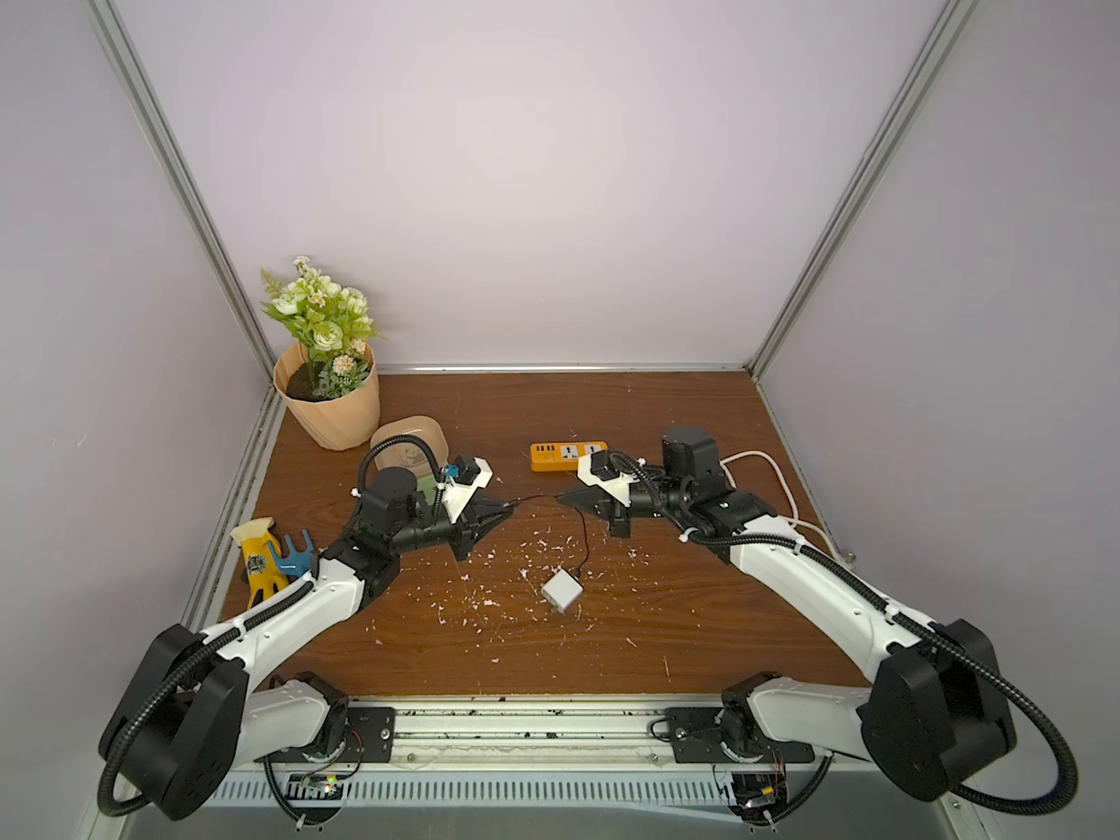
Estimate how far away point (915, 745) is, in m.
0.406
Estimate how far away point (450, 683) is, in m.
0.801
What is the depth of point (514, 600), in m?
0.881
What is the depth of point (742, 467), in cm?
105.2
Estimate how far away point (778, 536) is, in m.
0.549
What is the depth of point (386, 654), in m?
0.831
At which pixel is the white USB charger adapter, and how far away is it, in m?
(562, 591), 0.866 m
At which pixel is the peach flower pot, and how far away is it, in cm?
(350, 422), 98.8 cm
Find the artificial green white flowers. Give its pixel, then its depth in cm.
(333, 325), 92.7 cm
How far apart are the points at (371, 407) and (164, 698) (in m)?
0.642
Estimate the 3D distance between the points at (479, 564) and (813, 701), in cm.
52.7
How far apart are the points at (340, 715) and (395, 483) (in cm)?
31.5
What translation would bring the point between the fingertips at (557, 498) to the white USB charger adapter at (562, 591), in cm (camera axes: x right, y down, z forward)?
2.4, 17.6, 11.3
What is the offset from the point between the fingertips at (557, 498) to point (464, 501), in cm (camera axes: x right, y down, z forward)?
-13.5, -0.7, -6.4
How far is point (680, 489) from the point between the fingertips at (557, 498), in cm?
18.4
